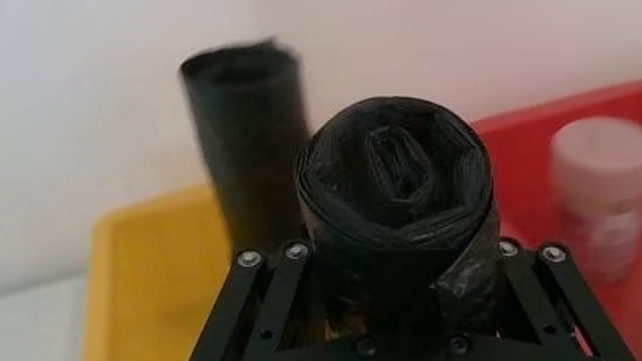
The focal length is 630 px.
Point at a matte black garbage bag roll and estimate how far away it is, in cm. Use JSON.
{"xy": [393, 176], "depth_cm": 13.8}
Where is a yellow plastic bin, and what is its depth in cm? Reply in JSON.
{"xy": [162, 256], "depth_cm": 37.0}
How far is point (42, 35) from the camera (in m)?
0.336
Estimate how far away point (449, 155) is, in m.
0.140
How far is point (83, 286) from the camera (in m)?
0.419
